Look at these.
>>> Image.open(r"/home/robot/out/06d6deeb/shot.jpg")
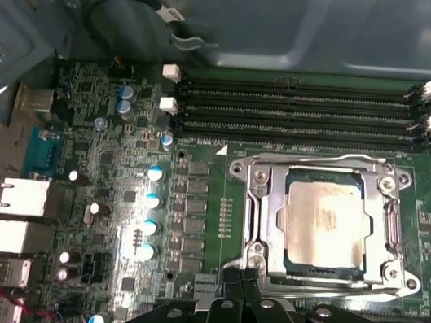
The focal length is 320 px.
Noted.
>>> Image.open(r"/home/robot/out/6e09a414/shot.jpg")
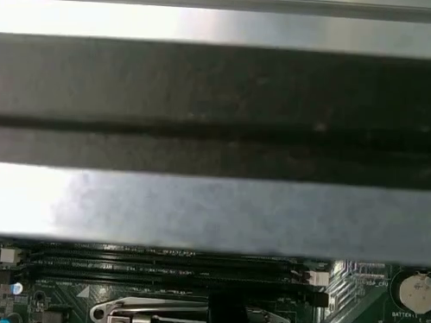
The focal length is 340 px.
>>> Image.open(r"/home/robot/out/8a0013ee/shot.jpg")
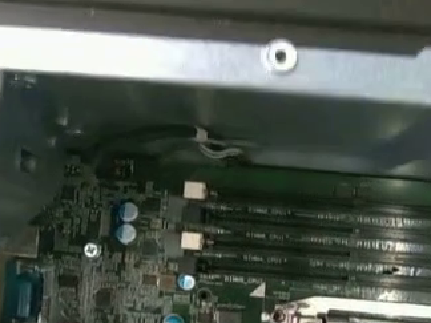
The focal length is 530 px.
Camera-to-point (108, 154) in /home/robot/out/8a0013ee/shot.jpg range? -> 8.6 in
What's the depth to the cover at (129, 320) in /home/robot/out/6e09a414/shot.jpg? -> 6.5 in
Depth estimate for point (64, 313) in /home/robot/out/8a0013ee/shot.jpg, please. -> 8.5 in
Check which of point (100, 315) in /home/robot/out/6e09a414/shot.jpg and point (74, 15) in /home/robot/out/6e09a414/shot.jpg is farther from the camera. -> point (74, 15) in /home/robot/out/6e09a414/shot.jpg
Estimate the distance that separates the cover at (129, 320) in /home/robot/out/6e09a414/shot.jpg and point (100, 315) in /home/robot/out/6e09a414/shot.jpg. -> 0.7 in
